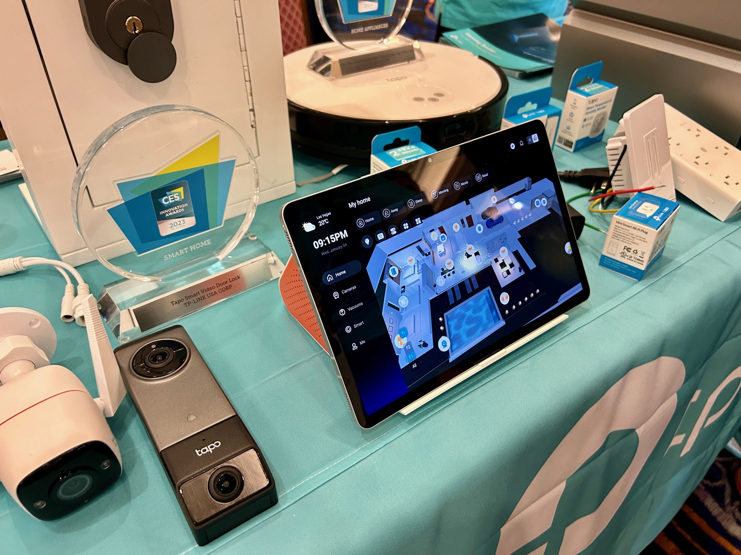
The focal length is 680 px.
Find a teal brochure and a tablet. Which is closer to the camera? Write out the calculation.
Teal brochure: pixel (513, 43), depth ≈ 126.9 cm
Tablet: pixel (436, 265), depth ≈ 65.6 cm
Compare the depths: 65.6 < 126.9
Answer: tablet
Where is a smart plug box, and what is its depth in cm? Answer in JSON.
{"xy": [638, 235], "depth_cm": 77.1}
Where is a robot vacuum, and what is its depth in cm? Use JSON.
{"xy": [392, 102], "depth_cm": 92.3}
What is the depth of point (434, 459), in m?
0.62
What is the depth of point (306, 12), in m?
1.56
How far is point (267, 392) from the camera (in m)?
0.67
